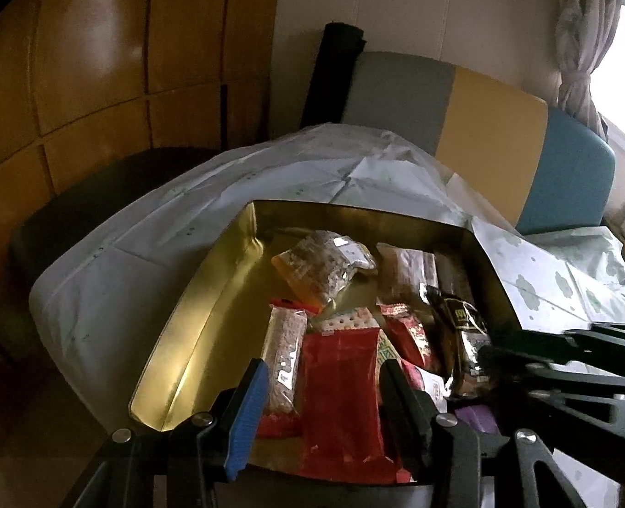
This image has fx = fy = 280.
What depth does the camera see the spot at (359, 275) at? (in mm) 298 mm from the camera.
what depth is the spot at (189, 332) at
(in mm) Approximately 209 mm.
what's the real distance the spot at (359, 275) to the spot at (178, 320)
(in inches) The distance is about 7.3 in.
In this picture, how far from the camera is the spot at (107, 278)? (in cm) Somewhere near 28.0 cm.
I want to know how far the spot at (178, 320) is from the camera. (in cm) It's roughly 19.1 cm from the lens.
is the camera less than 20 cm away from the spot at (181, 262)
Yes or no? no
